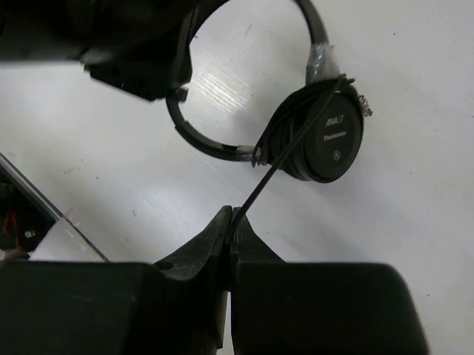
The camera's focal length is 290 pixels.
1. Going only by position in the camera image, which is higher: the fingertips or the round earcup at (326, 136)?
the round earcup at (326, 136)
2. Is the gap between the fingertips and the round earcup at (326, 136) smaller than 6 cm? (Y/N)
N
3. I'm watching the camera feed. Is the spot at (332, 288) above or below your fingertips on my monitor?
below
